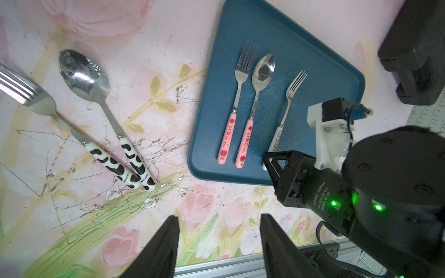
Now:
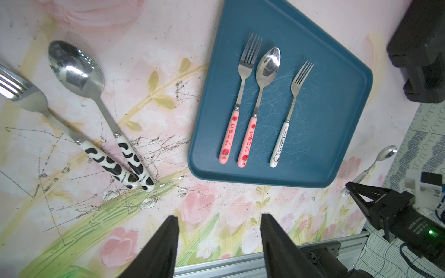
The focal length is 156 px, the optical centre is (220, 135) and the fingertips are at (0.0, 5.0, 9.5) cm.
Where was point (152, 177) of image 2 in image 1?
[153, 177]
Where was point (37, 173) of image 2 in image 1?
[45, 173]
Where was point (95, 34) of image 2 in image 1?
[101, 43]
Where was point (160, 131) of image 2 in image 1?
[161, 133]
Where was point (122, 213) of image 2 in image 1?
[124, 212]
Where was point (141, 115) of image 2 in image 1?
[143, 118]
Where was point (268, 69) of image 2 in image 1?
[263, 74]
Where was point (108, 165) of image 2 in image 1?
[111, 166]
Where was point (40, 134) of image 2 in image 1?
[48, 136]
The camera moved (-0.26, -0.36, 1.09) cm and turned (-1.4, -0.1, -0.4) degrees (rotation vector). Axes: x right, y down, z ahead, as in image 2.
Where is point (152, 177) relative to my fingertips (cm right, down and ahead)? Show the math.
Same point in image 1: (153, 177)
Lens distortion: small
With the camera's turn undone = (153, 177) rotated by (1.4, 0.1, 0.4) degrees = (153, 172)
Disparity in y = 172 - 177 = -5 px, too small to triangulate
Depth by eye ≈ 22.8 cm
Right of the camera ≈ -9.8 cm
Down from the camera ≈ 5.7 cm
From the fingertips = (right, down, depth) - fingertips = (-9.8, 5.7, 22.8) - (0.0, 5.0, 9.5) = (-9.8, 0.7, 13.3) cm
Between the fingers? no
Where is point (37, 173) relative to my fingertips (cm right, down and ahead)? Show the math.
Same point in image 1: (45, 173)
Lens distortion: small
With the camera's turn undone = (45, 173) rotated by (1.4, 0.1, 0.4) degrees = (46, 168)
Disparity in x = 46 - 37 = 9 px, too small to triangulate
Depth by eye ≈ 17.7 cm
Right of the camera ≈ -20.7 cm
Down from the camera ≈ 4.0 cm
From the fingertips = (right, down, depth) - fingertips = (-20.7, 4.0, 17.7) - (0.0, 5.0, 9.5) = (-20.7, -1.0, 8.2) cm
Between the fingers? no
